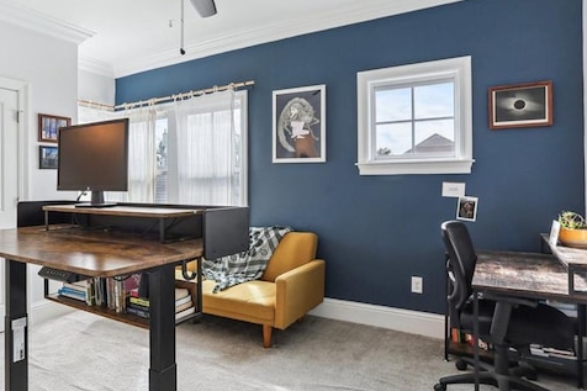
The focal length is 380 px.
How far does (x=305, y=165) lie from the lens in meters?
3.59

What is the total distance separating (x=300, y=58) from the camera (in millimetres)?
3581

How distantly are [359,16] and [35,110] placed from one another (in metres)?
2.99

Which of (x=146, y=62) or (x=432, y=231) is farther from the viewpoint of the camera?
(x=146, y=62)

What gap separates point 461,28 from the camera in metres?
2.98

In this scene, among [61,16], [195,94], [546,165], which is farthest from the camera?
[195,94]

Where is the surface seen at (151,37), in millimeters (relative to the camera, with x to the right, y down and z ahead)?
(-1454, -1607, 3802)

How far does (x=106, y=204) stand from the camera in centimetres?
187

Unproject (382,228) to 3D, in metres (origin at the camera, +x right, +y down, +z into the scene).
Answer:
(0.74, 0.28, 3.26)

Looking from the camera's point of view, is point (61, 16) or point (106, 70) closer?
point (61, 16)

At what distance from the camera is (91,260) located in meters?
1.09

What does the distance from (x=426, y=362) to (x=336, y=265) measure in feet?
3.53

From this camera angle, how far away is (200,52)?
4.05 m

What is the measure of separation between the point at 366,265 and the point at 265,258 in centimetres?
90

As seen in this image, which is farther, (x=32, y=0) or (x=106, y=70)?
(x=106, y=70)

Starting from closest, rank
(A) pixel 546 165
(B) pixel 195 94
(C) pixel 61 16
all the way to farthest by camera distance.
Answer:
(A) pixel 546 165, (C) pixel 61 16, (B) pixel 195 94

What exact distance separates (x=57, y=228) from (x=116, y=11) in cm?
225

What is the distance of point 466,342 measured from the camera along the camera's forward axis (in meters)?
2.83

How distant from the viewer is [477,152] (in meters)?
2.94

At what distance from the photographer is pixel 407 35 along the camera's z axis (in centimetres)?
315

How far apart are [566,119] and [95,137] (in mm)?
2951

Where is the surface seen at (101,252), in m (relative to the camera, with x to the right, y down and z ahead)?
(-0.64, 0.19, 1.24)

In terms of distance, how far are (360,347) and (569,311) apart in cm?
143
